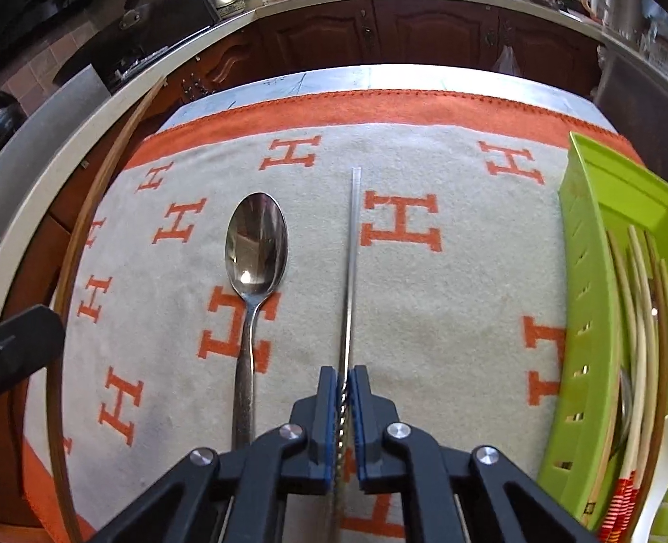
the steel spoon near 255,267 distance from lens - 153 mm
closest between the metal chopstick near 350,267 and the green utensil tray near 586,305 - the green utensil tray
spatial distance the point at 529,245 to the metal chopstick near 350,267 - 107 mm
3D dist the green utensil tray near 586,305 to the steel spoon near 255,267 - 170 mm
